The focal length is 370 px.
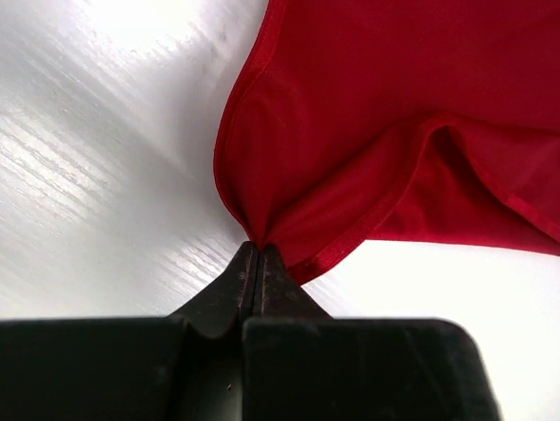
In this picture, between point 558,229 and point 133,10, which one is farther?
point 558,229

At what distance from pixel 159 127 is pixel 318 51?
0.244 ft

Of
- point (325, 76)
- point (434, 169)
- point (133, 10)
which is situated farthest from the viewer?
point (434, 169)

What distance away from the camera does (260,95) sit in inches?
6.12

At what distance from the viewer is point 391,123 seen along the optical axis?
176 mm

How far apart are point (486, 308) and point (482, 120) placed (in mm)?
121

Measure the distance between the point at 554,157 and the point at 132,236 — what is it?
0.224 metres

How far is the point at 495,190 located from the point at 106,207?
19.4 cm

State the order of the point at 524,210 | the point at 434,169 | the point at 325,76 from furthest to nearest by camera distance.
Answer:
the point at 524,210, the point at 434,169, the point at 325,76

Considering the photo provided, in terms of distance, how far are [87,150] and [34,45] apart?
4.0cm

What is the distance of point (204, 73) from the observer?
148mm

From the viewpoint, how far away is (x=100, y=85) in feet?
0.459

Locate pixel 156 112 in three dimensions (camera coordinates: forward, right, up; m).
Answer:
(0.148, -0.050, 0.039)

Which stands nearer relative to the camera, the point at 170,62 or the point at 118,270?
the point at 170,62

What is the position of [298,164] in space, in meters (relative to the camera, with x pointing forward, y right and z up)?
(0.168, 0.008, 0.021)

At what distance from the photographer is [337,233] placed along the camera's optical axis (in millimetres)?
177

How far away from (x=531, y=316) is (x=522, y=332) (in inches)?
0.51

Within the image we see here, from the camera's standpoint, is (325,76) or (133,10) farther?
(325,76)

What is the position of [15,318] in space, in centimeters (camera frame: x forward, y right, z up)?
(16.4, -11.9, -4.8)

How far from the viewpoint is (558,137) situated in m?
0.201

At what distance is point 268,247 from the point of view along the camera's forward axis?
13.7 centimetres

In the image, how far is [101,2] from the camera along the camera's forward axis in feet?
0.432

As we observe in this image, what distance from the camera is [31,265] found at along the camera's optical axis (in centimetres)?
15.4
